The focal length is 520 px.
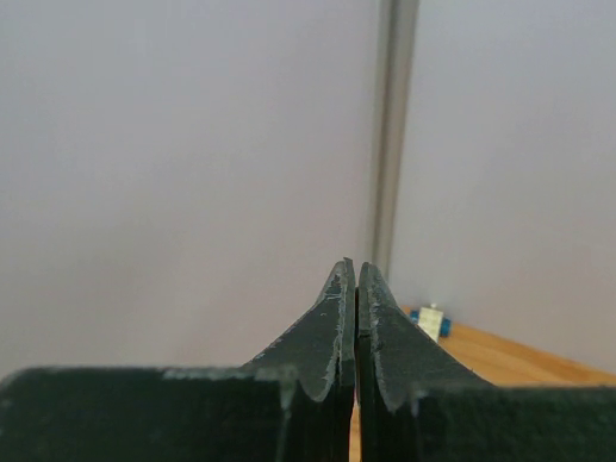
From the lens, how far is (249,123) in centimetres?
30.8

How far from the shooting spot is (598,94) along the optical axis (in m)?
0.44

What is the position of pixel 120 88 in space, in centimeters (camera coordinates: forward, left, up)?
(21.5, 7.5, 5.8)

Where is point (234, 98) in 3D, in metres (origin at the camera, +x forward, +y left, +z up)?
(0.287, 0.040, 0.073)

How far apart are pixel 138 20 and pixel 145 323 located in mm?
146

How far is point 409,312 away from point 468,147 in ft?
1.05

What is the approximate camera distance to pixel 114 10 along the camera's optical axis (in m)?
0.20

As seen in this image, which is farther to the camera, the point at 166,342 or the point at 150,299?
the point at 166,342

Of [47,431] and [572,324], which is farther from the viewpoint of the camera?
[572,324]

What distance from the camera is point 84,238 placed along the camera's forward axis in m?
0.22

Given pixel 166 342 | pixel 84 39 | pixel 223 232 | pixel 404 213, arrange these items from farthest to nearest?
pixel 404 213 → pixel 223 232 → pixel 166 342 → pixel 84 39

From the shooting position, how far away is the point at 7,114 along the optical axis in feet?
0.58

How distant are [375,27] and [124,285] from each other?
1.117ft

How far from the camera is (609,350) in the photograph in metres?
0.67

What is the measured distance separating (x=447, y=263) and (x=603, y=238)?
0.669ft

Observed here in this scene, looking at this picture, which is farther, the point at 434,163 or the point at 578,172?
the point at 434,163

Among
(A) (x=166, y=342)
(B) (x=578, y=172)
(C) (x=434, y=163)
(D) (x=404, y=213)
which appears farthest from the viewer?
(D) (x=404, y=213)

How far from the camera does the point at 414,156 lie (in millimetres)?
591

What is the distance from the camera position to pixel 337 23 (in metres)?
0.38

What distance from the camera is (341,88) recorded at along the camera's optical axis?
42.9cm

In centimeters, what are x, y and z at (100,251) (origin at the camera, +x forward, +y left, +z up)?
(23.0, 8.8, -0.9)

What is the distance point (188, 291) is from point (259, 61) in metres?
0.14
